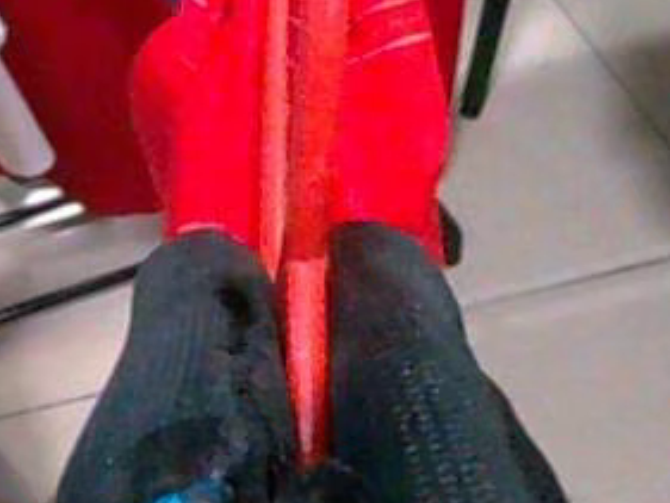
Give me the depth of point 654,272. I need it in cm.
107.5 centimeters.
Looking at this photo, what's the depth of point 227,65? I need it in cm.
13.4 centimeters.
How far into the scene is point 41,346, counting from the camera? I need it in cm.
101.4 centimeters.
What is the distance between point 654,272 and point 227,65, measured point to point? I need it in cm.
100.7 centimeters.
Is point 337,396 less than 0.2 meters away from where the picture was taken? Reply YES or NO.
YES.
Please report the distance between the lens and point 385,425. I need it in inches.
2.6 inches.
